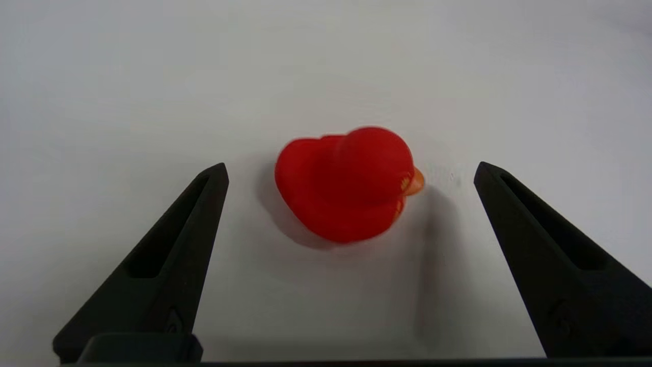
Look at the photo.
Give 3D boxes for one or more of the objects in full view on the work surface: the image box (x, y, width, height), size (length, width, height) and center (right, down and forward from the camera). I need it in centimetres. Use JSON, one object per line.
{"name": "red rubber duck", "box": [275, 127, 149, 117], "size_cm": [5.2, 3.3, 4.0], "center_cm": [0.4, 0.2, 12.1]}

